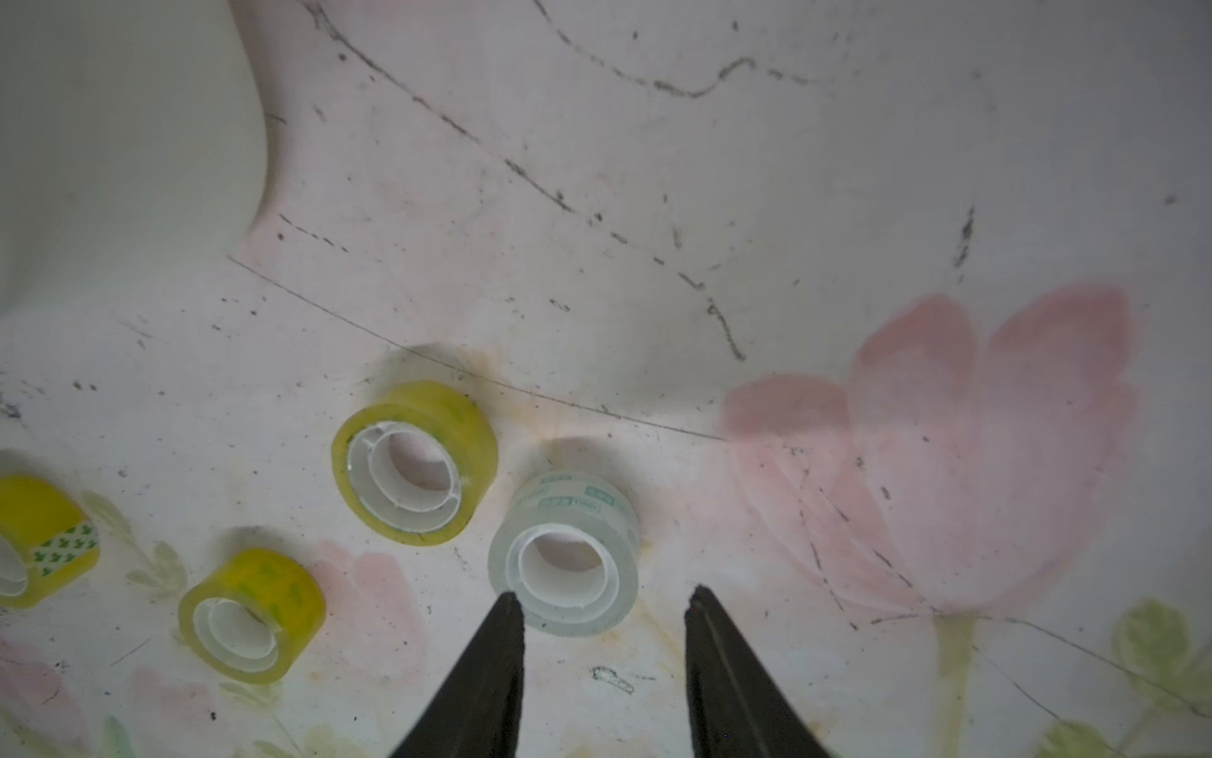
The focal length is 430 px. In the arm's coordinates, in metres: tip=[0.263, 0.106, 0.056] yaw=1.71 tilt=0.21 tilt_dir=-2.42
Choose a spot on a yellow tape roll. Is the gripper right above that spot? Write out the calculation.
Yellow tape roll: at (427, 414)
Going straight down, the gripper lands at: (614, 526)
Error right in the image ≈ -0.053 m
Error up in the image ≈ 0.030 m
Image right, in the arm's axes = (cos(yaw), sin(yaw)) = (cos(1.71), sin(1.71)) = (-0.139, 0.990)
Image up, in the arm's axes = (-sin(yaw), cos(yaw)) = (-0.990, -0.139)
Move = error right × image right + error up × image up = -0.053 × (-0.139, 0.990) + 0.030 × (-0.990, -0.139) = (-0.022, -0.057) m
Target = tip + move = (0.263, 0.106) + (-0.022, -0.057) = (0.241, 0.049) m
Distance to move = √((-0.022)² + (-0.057)²) = 0.061 m
Lined up (within 0.02 m)? 0.061 ≥ 0.02, so no
